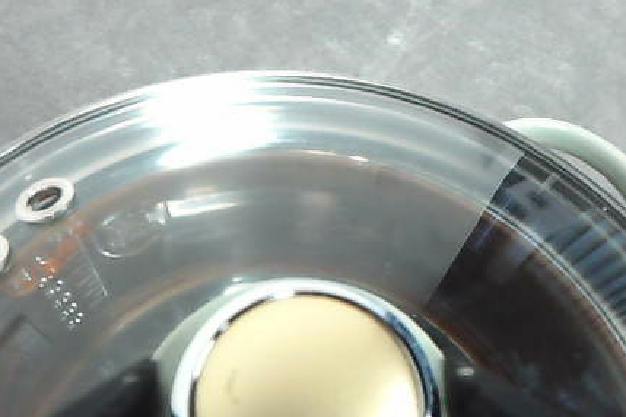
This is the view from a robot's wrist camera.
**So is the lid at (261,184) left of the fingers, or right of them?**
left

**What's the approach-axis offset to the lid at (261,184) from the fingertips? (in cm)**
9.0 centimetres

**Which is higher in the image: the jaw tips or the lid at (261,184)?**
the lid at (261,184)

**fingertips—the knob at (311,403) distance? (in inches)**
0.9 inches

